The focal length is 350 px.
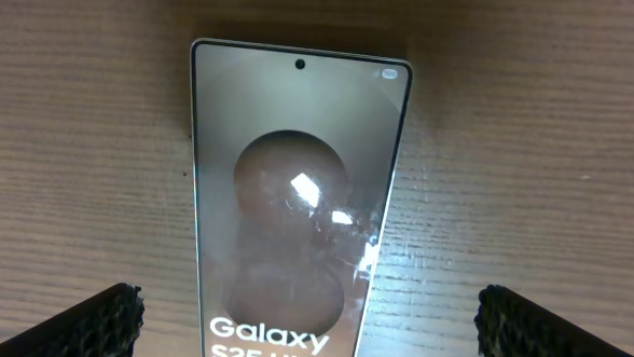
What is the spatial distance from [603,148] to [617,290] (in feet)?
0.24

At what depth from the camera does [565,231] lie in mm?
149

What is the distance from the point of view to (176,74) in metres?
0.13

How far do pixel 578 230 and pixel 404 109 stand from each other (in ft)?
0.32

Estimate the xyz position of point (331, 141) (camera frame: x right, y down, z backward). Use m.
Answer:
(0.005, -0.013, -0.128)

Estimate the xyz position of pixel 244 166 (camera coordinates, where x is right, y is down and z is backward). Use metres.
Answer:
(-0.028, -0.005, -0.134)

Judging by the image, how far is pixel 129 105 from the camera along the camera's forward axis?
135 millimetres

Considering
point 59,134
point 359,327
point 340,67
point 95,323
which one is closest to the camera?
point 95,323

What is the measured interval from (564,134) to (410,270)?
8.2 centimetres

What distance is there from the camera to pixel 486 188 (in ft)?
0.47

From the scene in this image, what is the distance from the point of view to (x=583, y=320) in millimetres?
166

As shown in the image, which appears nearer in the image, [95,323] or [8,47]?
[95,323]

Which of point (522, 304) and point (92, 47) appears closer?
point (522, 304)

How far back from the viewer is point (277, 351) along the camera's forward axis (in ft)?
0.55

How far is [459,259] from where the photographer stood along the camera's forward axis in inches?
6.13

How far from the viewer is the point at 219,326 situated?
0.541 feet

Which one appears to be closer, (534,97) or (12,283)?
(534,97)

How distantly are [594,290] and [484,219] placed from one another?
0.07 metres

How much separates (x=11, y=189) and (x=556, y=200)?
23.3 cm

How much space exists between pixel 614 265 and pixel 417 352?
0.318 ft

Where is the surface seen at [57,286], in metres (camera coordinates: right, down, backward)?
(-0.129, 0.054, -0.170)

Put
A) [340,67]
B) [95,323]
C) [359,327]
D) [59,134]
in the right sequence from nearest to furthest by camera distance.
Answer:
[95,323] < [340,67] < [59,134] < [359,327]

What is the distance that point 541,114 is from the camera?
0.13 meters
